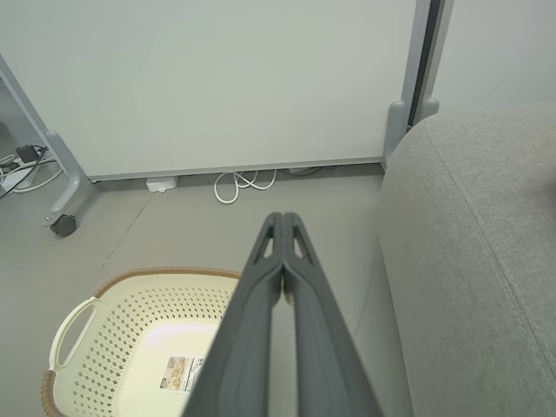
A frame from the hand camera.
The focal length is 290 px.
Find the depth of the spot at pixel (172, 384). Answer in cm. 49.0cm
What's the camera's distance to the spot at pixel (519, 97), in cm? 65.6cm
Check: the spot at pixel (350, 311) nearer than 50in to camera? yes
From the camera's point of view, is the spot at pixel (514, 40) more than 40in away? no
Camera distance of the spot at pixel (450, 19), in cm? 56.4cm
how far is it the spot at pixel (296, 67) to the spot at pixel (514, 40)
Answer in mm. 480mm
